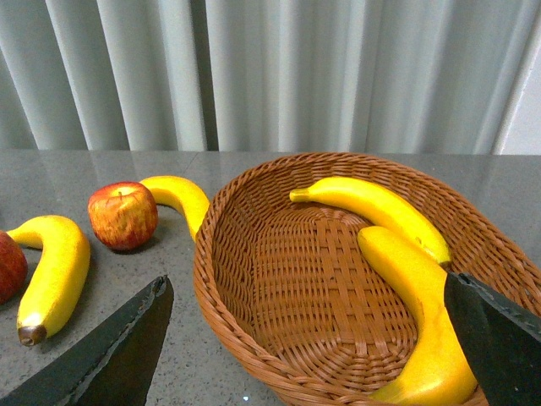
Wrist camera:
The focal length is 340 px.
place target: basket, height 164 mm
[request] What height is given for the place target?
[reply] 164 mm
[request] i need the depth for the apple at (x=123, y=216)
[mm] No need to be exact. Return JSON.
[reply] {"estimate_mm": 347}
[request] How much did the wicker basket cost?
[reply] Can't tell from the photo.
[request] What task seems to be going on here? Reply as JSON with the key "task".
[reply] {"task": "moving fruit into or out of a basket"}
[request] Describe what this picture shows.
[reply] A brown wicker basket holding fruit sits on a grey surface with more fruit beside it, in front of a pale curtain, with dark gripper fingers at the lower edges.
